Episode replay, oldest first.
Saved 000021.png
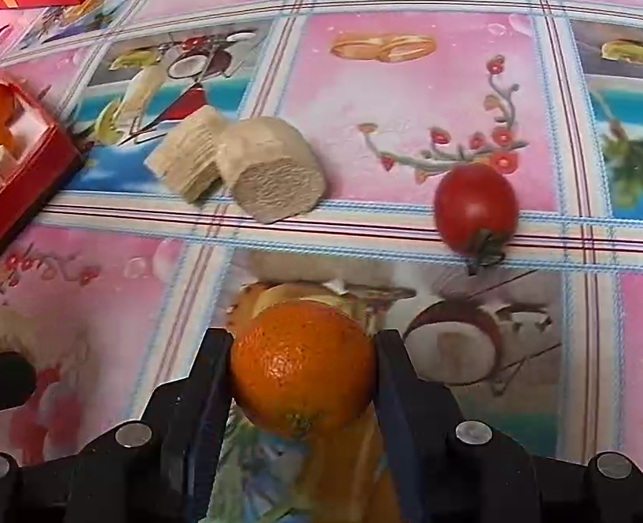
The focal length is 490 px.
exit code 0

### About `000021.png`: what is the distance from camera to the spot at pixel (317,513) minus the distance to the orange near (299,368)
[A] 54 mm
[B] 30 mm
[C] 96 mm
[B]

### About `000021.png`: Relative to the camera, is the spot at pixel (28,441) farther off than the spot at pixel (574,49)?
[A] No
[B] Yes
[A]

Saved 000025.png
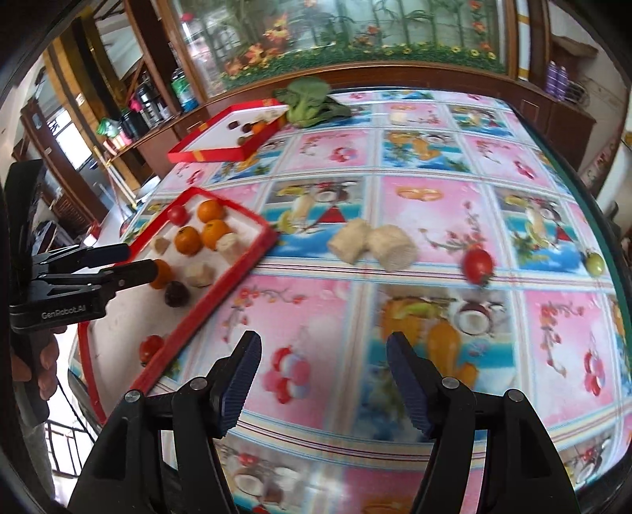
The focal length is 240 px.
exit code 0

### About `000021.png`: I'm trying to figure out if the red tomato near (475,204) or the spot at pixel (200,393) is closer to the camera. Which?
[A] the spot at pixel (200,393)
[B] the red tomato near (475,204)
[A]

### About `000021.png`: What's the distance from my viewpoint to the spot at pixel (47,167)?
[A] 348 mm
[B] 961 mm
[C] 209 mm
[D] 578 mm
[C]

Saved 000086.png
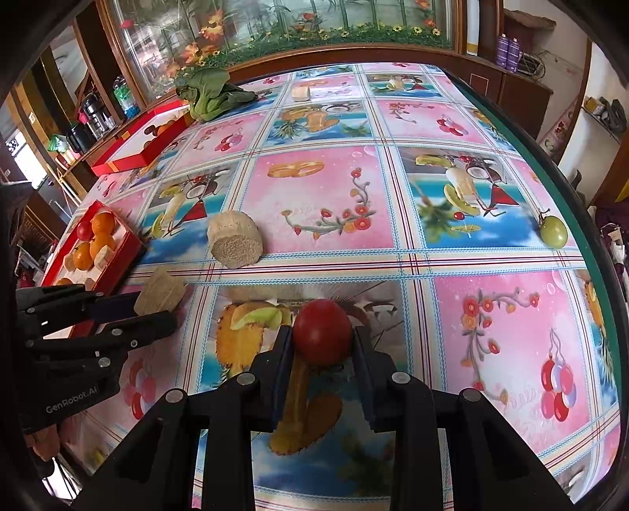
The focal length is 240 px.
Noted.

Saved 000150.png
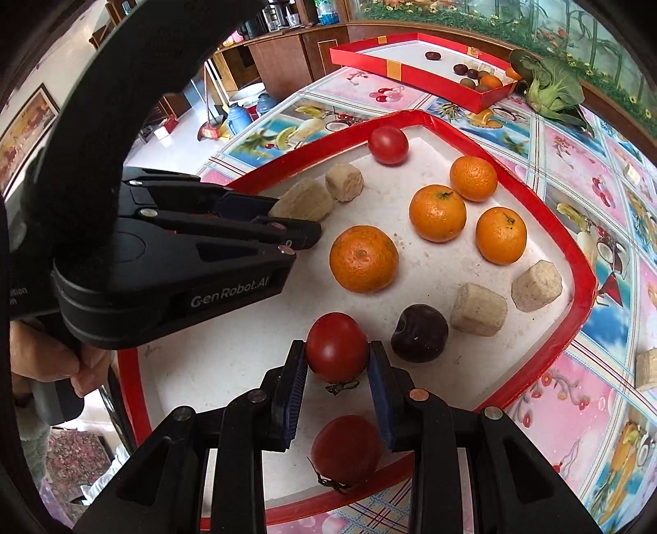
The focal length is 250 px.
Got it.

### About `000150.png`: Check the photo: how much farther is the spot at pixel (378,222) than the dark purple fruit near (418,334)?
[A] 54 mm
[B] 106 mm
[A]

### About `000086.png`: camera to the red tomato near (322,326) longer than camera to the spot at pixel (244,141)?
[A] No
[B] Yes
[A]

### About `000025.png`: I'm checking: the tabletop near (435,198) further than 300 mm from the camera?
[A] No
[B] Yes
[A]

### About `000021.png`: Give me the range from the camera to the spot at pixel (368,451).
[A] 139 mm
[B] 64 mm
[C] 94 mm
[A]

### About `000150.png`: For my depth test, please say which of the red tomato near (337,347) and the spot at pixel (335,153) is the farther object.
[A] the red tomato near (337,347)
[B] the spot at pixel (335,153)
[B]

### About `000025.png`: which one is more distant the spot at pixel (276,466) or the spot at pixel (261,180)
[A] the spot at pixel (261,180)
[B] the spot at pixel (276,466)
[A]

